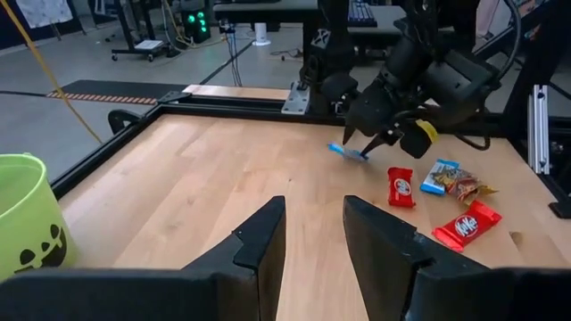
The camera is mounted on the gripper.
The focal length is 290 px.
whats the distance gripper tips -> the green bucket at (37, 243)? 12.5 inches
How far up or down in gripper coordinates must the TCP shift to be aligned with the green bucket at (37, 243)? down by 4.6 inches
